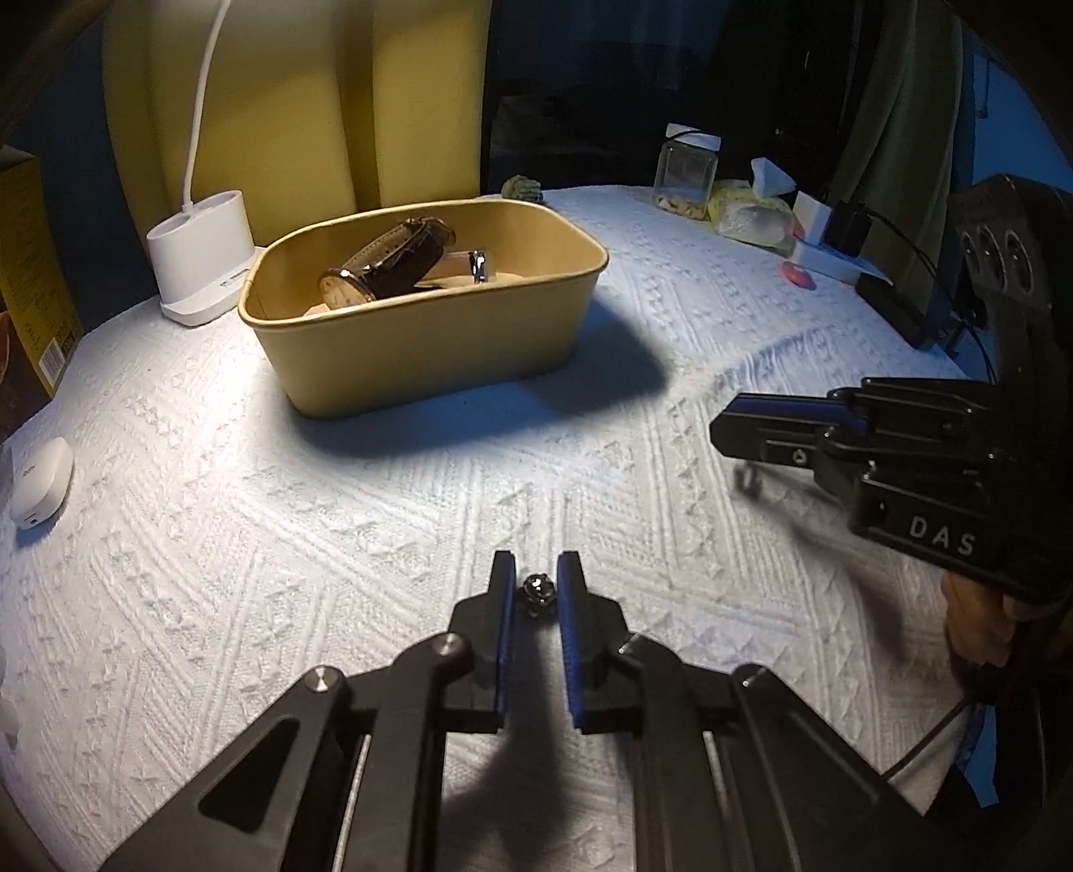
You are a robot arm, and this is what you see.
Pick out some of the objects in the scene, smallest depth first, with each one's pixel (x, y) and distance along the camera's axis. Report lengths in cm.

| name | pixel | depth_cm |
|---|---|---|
| beige paper container | [527, 322] | 16.4 |
| brown leather wristwatch | [391, 265] | 17.3 |
| pink plastic object | [797, 275] | 32.1 |
| clear plastic jar | [688, 163] | 35.7 |

